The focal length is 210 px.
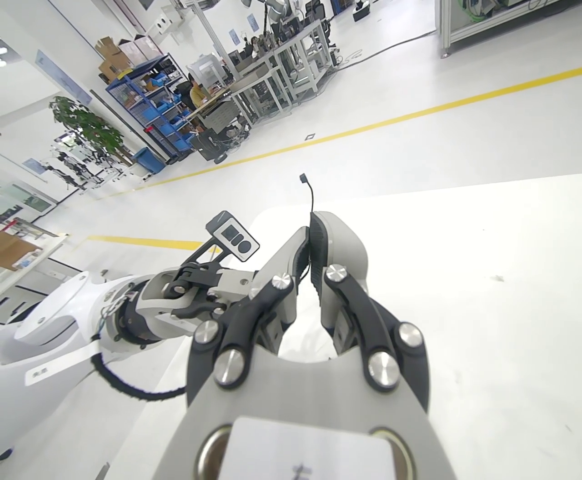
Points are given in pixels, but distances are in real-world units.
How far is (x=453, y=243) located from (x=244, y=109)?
4.40 m

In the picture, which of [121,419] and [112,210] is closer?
[121,419]

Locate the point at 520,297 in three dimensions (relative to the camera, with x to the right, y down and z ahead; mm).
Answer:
(252, 87, 241)

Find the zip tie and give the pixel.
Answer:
(311,202)

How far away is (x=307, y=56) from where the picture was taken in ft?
10.49

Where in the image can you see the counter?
[477,255]

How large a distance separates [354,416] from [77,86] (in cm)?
627.6

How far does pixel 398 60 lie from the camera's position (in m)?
2.80

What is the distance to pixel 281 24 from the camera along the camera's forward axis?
10.027 feet

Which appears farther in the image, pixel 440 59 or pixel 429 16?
pixel 429 16

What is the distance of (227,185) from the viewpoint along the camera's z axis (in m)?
2.66

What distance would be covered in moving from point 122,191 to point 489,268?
636.2 cm

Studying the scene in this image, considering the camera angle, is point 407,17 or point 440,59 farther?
point 407,17

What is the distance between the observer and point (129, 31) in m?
4.22

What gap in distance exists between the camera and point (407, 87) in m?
2.20

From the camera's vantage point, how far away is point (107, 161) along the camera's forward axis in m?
4.75

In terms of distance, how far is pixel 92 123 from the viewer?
4.08 metres

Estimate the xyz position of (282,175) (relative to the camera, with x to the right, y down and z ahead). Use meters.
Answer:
(-0.279, -0.525, 2.187)

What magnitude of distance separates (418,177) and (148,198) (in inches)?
173.84
